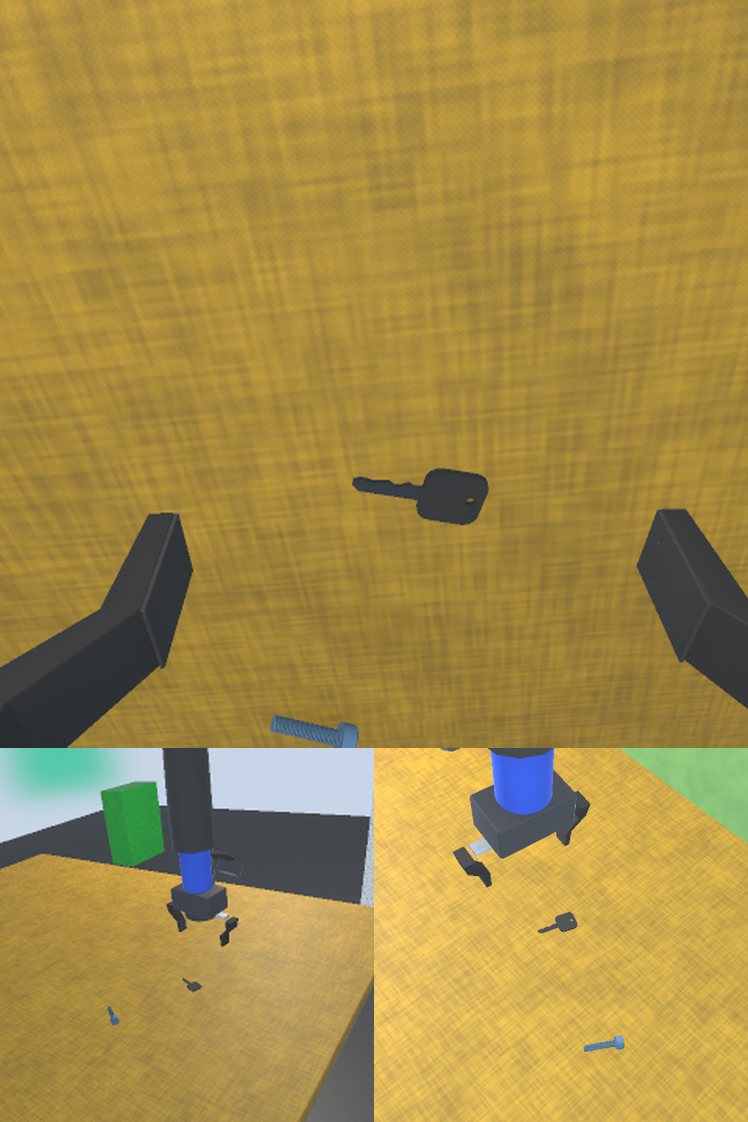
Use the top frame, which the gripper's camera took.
Q: How much further from the camera does the bolt at (317, 732) appear to be than the point at (631, 16) (cm)?
A: 15.9 centimetres.
Q: How much further from the camera does the key at (437, 494) appear to be than the point at (645, 234) (cm)?
A: 5.1 centimetres.
Q: How much further from the camera does the point at (302, 368) appear to be than the point at (54, 87) (cm)?
A: 4.6 centimetres.
Q: How much further from the camera does the point at (415, 747) appear to be than the point at (106, 428) (cm)?
A: 11.7 centimetres.
